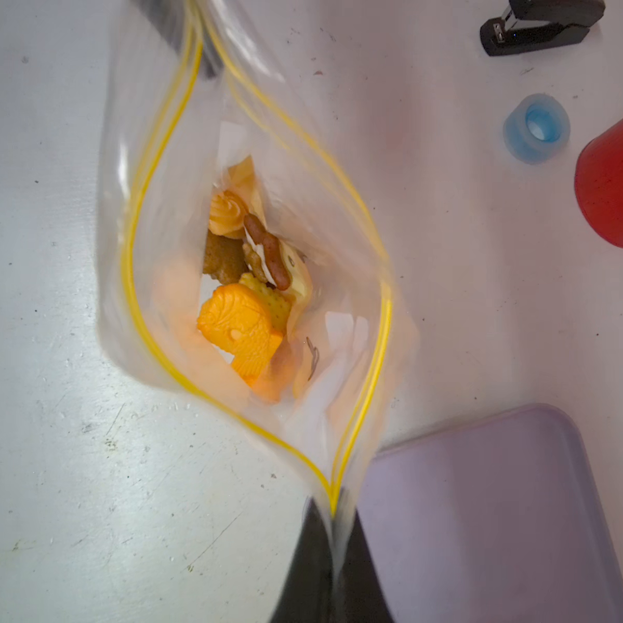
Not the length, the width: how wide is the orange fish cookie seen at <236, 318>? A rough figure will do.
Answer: 4 cm.
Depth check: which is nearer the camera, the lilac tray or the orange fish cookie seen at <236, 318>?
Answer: The orange fish cookie.
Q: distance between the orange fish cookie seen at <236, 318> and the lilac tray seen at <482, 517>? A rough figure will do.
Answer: 23 cm.
